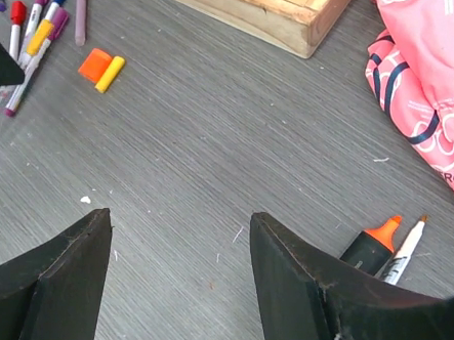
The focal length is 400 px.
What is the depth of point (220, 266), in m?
0.346
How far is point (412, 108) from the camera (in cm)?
31.1
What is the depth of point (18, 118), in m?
0.447
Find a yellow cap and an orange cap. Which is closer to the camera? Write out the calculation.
Yellow cap: at (45, 28), depth ≈ 45.9 cm
Orange cap: at (382, 234), depth ≈ 30.9 cm
Compare the depths: 30.9 < 45.9
Closer to the camera: orange cap
